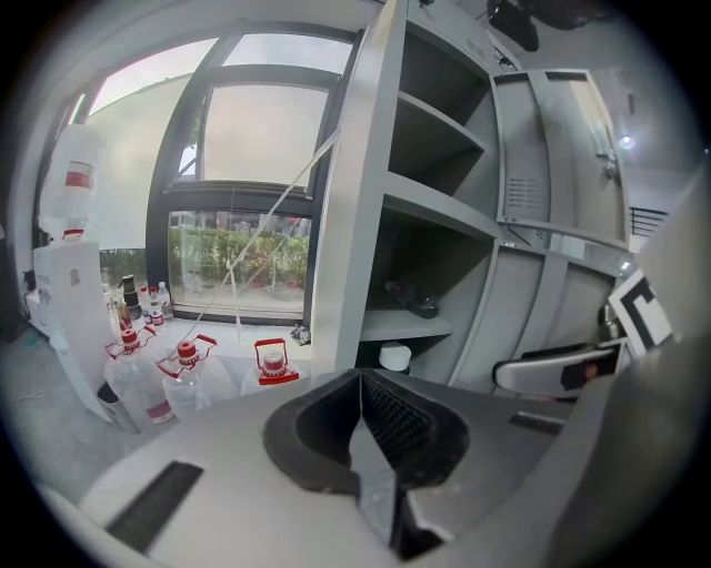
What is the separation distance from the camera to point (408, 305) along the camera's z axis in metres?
0.438

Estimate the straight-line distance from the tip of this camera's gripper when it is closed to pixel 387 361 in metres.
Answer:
0.245

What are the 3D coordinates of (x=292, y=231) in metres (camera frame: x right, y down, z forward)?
(-0.336, -0.280, 0.800)

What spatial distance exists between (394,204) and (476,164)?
315mm

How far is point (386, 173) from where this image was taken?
17.5 centimetres

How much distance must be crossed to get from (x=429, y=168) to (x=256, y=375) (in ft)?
2.783

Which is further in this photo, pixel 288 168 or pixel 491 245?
pixel 288 168

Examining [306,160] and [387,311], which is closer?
[387,311]

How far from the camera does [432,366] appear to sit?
415mm

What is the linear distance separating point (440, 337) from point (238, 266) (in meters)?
0.952

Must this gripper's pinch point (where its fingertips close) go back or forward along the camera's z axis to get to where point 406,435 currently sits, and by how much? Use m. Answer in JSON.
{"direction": "back", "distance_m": 0.047}

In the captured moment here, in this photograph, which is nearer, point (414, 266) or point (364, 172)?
point (364, 172)

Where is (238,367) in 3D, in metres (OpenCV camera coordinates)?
(-0.452, 0.308, 0.514)

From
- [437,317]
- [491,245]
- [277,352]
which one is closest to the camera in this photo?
[491,245]

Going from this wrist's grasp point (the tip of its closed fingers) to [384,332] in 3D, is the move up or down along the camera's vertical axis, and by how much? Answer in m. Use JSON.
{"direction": "down", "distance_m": 0.032}

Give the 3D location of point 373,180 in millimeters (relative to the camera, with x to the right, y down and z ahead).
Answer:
(17, -122, 173)

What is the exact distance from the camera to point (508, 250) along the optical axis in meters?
0.251

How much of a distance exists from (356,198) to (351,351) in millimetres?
195

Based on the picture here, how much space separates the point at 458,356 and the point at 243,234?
0.995m

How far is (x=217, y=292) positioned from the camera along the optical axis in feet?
2.535

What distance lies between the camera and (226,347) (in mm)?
579

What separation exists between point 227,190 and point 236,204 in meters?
0.085

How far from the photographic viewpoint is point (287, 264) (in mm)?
843

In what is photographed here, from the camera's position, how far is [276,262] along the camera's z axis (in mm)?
822

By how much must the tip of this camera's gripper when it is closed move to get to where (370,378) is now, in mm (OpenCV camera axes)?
(-1, 3, -16)

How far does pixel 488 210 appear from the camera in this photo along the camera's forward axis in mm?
287

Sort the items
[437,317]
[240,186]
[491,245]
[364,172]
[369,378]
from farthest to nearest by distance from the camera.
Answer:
[240,186] > [437,317] > [491,245] > [364,172] > [369,378]
